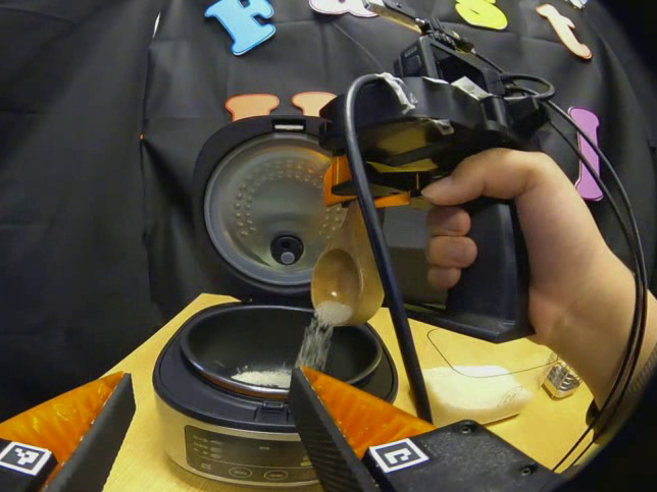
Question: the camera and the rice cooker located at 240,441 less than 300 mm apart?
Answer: Yes.

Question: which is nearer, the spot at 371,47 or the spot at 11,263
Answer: The spot at 11,263.

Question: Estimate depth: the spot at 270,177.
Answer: 338 mm.

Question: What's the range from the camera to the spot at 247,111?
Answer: 815 mm.

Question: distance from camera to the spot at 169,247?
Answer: 864 mm.

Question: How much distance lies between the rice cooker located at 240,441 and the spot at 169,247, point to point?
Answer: 813 mm.

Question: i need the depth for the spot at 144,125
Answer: 802 mm.

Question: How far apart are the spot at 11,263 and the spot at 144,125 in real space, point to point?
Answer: 613 mm.

